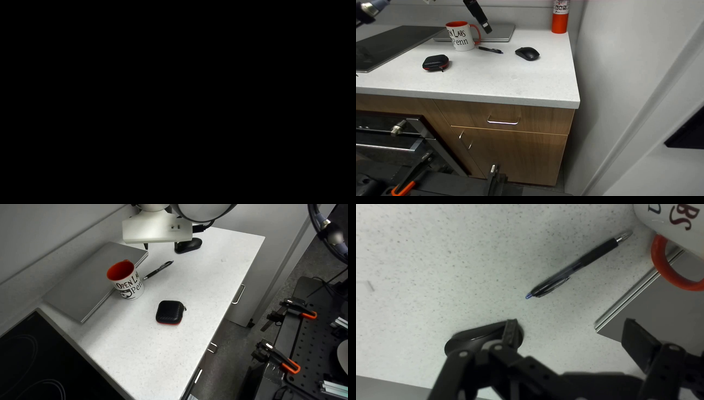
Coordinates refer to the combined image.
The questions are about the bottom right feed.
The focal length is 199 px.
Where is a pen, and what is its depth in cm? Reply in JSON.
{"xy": [579, 264], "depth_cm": 23.5}
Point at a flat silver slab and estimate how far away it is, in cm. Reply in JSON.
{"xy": [663, 309], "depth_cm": 28.0}
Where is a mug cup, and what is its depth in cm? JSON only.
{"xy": [673, 225], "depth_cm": 15.5}
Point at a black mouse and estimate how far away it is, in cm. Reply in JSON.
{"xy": [475, 340], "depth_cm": 27.7}
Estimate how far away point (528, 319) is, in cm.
29.0
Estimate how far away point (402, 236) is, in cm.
19.6
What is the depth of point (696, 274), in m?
0.241
